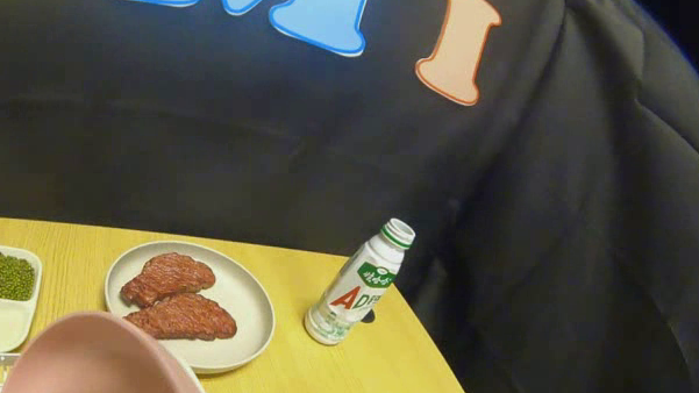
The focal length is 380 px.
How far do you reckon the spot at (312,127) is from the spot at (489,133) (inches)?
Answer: roughly 16.0 inches
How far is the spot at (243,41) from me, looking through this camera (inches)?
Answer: It's roughly 17.2 inches from the lens.
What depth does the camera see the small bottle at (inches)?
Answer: Roughly 16.1 inches from the viewpoint.
